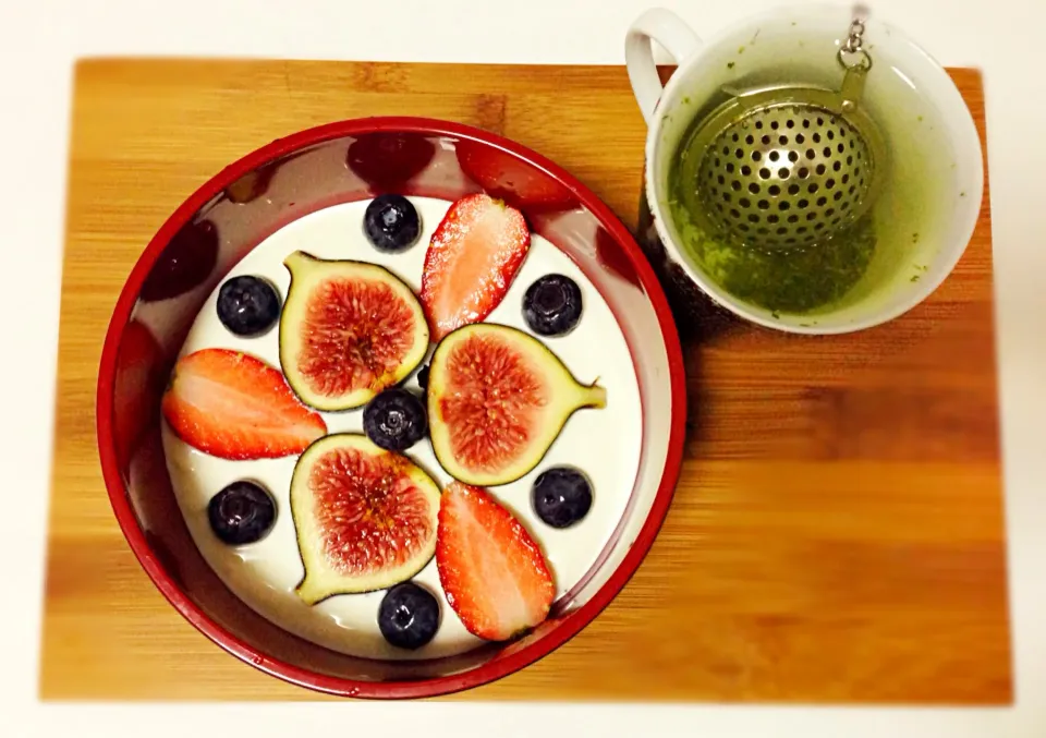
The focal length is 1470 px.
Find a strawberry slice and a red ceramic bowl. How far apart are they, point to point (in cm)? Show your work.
Strawberry slice: pixel (236, 408), depth ≈ 42.1 cm
Red ceramic bowl: pixel (263, 214), depth ≈ 42.2 cm
Difference across the image ≈ 5.6 cm
Depth difference = 42.2 - 42.1 = 0.1 cm
Total distance = sqrt(difference across the image^2 + depth difference^2) = sqrt(5.6^2 + 0.1^2) = 5.6 cm
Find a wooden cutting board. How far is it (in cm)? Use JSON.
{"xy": [759, 497], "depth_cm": 43.0}
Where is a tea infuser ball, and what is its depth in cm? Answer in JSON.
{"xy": [789, 159], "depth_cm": 38.6}
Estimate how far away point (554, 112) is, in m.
0.44
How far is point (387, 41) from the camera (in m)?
0.45
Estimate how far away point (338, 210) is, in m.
0.43
